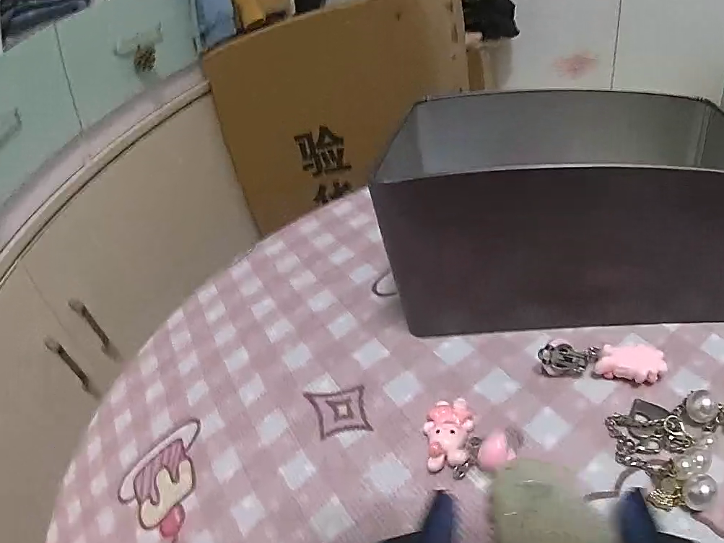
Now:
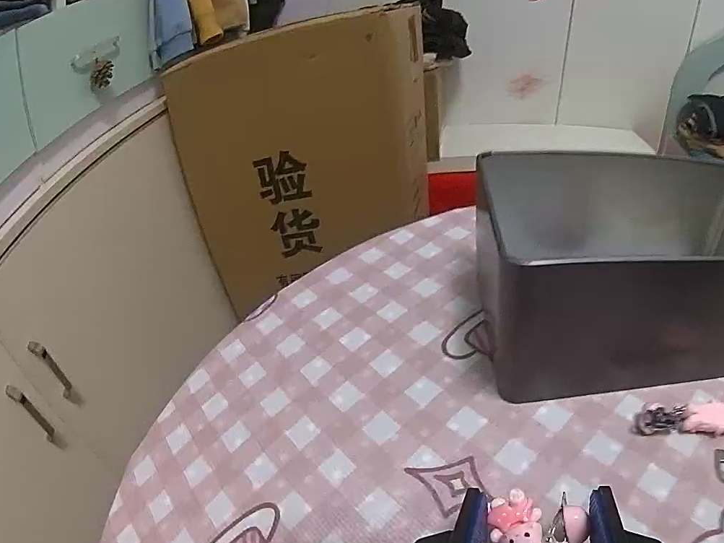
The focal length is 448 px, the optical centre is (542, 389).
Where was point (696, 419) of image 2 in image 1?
[609, 361]
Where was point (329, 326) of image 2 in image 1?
[286, 270]
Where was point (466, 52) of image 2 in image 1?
[514, 32]
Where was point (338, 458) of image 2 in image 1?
[255, 383]
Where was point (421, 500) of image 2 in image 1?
[307, 422]
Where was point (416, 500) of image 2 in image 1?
[303, 421]
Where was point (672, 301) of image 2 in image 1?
[563, 219]
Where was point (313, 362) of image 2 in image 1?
[263, 301]
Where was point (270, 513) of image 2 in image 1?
[194, 427]
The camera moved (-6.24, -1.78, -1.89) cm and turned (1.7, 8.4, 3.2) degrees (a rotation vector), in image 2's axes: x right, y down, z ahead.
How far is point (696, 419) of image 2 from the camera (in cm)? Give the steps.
In image 1: (609, 361)
Lens distortion: small
Corrected for the turn = (609, 361) rotated by (-1.7, -8.4, -3.2) degrees = (542, 373)
Parallax in x = 542 - 696 = -154 px
Pixels from centre = 542 - 542 = 0 px
Depth = (focal length * move right - pixels from centre * move ahead) / parallax = (448 * (-6.24) - 0 * (-1.89)) / (-154) = (-2795.52 - 0) / (-154) = -2795.52 / (-154) = 18.2 cm
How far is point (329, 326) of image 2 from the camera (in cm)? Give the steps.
In image 1: (286, 270)
Lens distortion: too large to triangulate
Depth by eye ~ 20.1 cm
